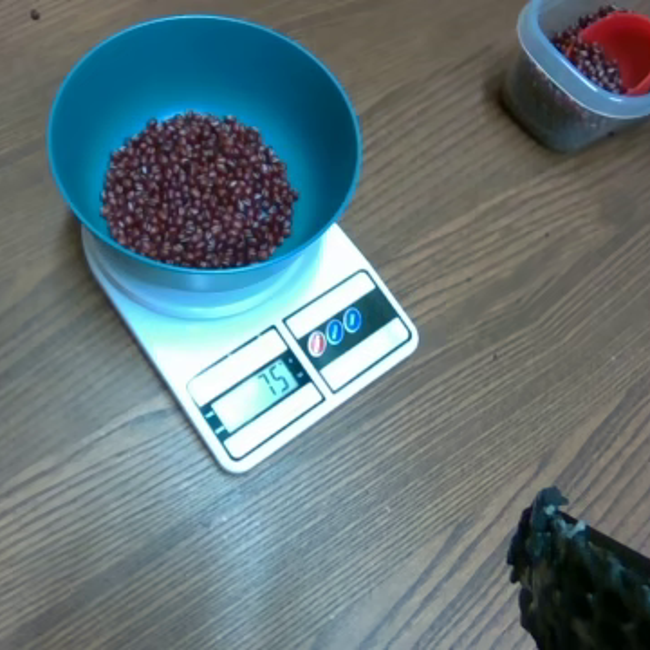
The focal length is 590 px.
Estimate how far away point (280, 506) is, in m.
0.345
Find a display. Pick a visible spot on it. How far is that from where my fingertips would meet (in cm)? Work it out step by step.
Where the fingertips would meet: pixel (241, 533), depth ≈ 9.5 cm
Display: pixel (269, 385), depth ≈ 35.2 cm
Ahead = object depth - fingertip depth = 35.2 - 9.5 = 25.7 cm
Right of the fingertips ≈ 1.5 cm
Down from the fingertips ≈ 0.2 cm
Straight-line distance = √(ahead² + right² + down²) = √(25.7² + 1.5² + 0.2²) = 25.7 cm
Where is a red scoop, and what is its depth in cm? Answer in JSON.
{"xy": [631, 37], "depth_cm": 43.2}
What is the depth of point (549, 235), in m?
0.434
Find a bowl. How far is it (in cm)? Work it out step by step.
Location: (204, 64)
Edges: (101, 44), (306, 248)
Size in pixels = √((306 - 101)² + (248 - 44)²) = 289 px
Physical size ≈ 16.2 cm
Depth = focal length × physical size / size in pixels = 590 × 16.2 / 289 = 33.1 cm
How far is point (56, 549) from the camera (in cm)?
32.5
